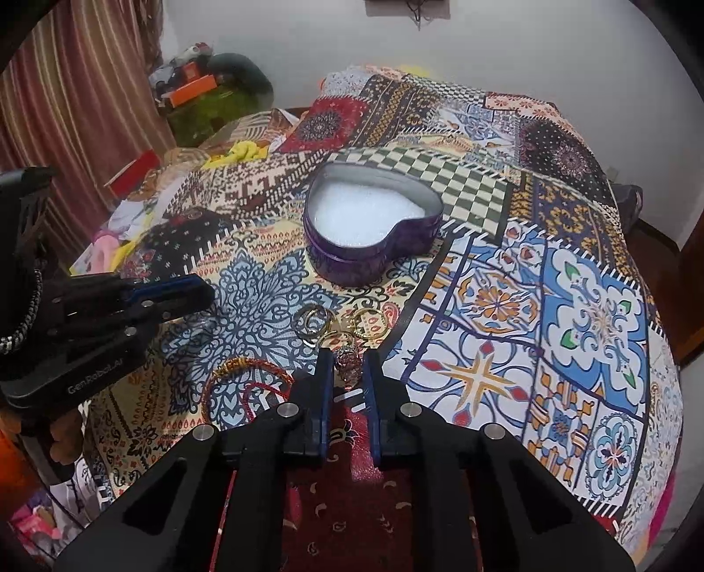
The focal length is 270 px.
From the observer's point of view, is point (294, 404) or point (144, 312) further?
point (144, 312)

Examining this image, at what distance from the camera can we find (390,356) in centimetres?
13.7

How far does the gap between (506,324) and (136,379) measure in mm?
260

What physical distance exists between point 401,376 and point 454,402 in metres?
0.029

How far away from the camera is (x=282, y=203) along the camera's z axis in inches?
10.92

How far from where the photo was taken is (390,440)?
7.0 centimetres

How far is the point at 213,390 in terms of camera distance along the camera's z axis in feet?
0.443

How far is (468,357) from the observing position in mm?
128

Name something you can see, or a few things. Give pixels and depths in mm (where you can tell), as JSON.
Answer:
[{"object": "patchwork bedspread", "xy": [549, 281], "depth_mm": 168}, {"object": "striped curtain", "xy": [74, 88]}, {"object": "small pinkish sparkly trinket", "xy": [347, 359], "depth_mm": 140}, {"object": "purple heart-shaped tin", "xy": [372, 229], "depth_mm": 177}]

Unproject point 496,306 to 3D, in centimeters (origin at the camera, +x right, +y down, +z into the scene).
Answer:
(10.0, 1.0, 15.7)

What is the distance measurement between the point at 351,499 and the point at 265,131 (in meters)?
1.130

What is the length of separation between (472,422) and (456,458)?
0.053m

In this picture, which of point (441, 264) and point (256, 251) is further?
point (256, 251)

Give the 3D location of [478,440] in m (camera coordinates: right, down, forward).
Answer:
(0.039, 0.043, 0.063)

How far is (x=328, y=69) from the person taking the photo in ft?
3.823

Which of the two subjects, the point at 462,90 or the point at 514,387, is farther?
the point at 462,90

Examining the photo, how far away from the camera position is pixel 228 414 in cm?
12.5

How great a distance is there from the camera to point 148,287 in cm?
14.1
